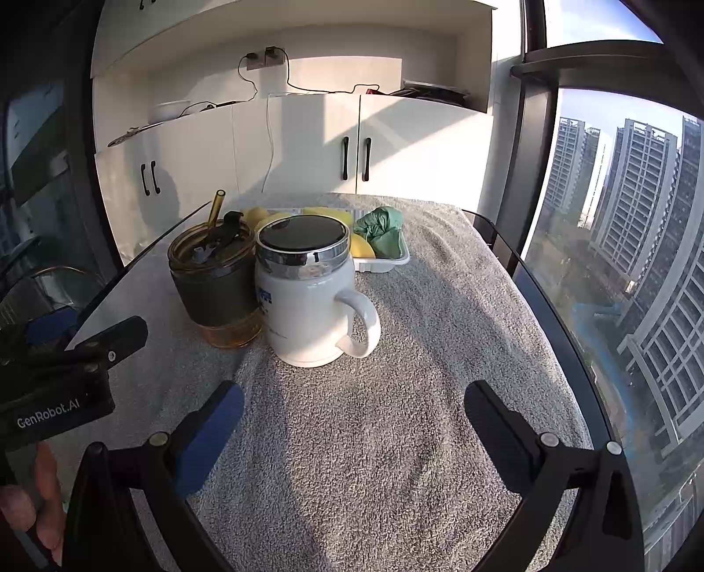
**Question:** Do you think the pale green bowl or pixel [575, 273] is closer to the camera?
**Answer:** I don't see any pale green bowl in this image.

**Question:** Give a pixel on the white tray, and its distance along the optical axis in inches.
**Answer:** [387, 263], 13.4in

